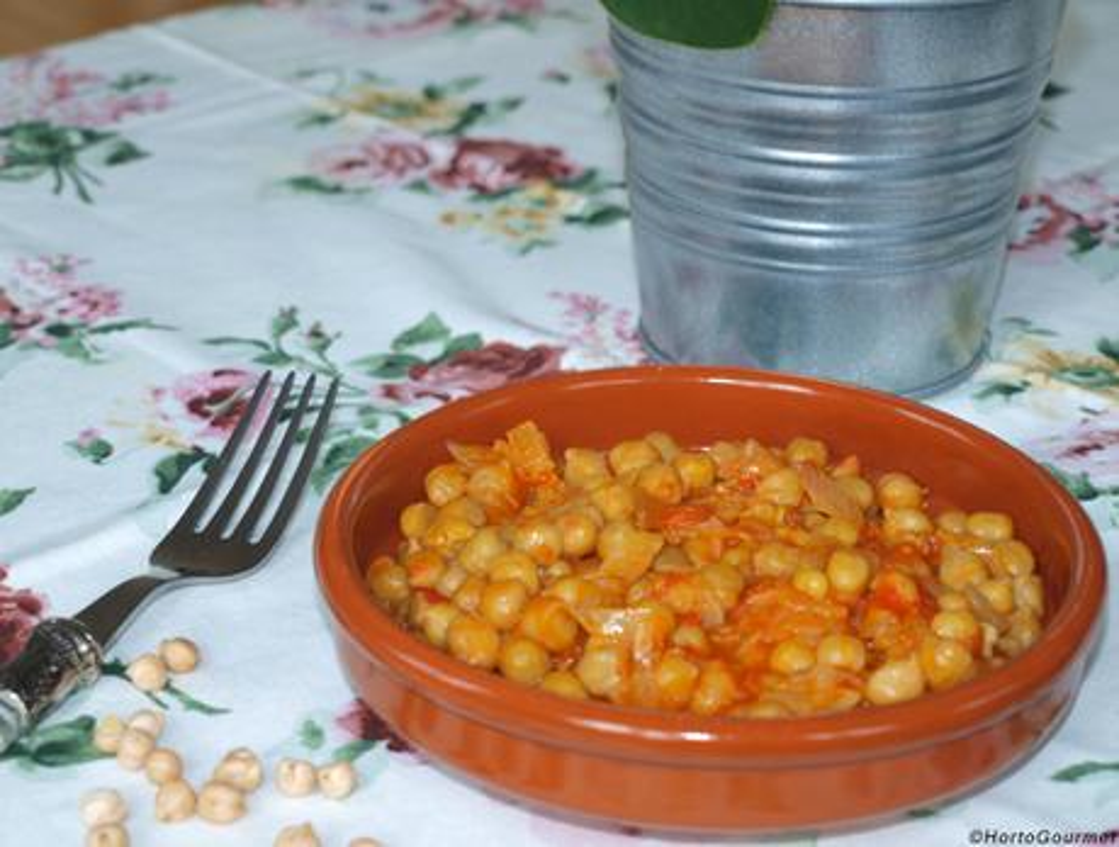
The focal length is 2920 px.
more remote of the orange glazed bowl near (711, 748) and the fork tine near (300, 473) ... The fork tine.
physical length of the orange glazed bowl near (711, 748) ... 15.2 cm.
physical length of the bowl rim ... 14.9 cm.
